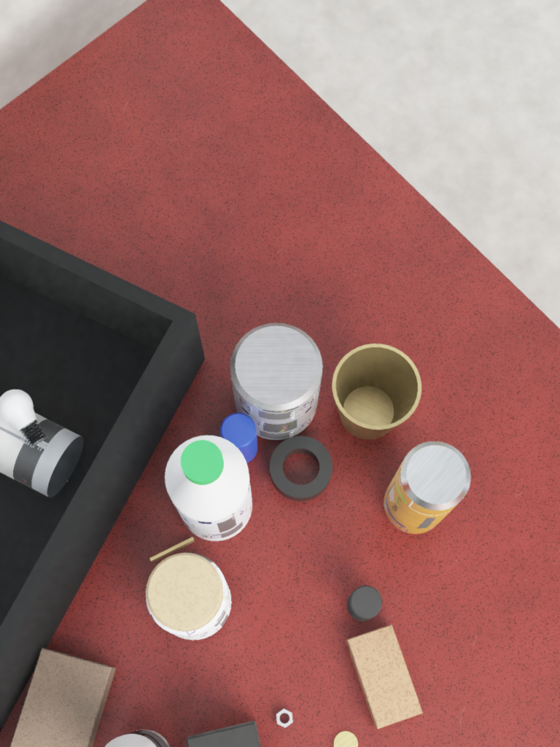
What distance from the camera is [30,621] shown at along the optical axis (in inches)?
30.67

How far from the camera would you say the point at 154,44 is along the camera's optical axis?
1.039 metres

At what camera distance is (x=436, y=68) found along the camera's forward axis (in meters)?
1.953

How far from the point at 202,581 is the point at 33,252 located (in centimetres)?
29.9

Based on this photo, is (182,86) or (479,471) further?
(182,86)

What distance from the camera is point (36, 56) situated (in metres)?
1.156

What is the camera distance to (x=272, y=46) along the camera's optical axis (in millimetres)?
1965

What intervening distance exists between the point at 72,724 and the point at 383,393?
0.382 meters

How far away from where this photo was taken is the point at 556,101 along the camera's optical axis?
193.4cm

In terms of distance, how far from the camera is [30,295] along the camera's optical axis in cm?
95.8

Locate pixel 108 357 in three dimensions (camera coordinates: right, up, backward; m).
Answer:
(-0.156, 0.015, -0.941)

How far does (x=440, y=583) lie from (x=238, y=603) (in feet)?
0.569

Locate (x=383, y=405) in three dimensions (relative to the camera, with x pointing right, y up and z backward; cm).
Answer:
(9.3, -2.9, -92.8)

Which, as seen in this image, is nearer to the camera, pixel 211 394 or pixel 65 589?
pixel 65 589

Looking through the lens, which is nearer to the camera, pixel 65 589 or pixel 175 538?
pixel 65 589

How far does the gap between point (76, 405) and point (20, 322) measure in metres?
0.096

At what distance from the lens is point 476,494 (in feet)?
2.984

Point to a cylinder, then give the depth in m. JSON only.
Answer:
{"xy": [240, 434], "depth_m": 0.854}
